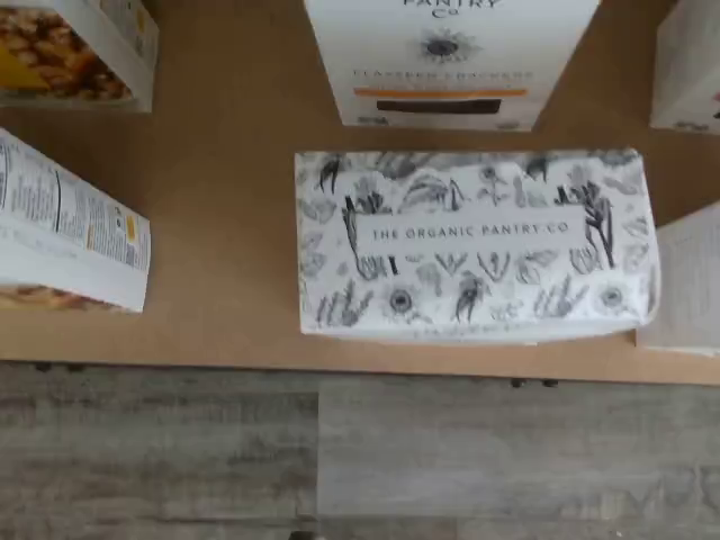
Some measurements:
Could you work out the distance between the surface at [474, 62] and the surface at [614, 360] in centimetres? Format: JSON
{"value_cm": 19.7}

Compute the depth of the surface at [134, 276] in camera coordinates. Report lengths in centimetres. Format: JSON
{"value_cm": 39.8}

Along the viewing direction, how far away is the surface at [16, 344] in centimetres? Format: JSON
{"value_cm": 42.2}

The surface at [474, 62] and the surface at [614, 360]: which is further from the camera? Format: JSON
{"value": "surface at [614, 360]"}

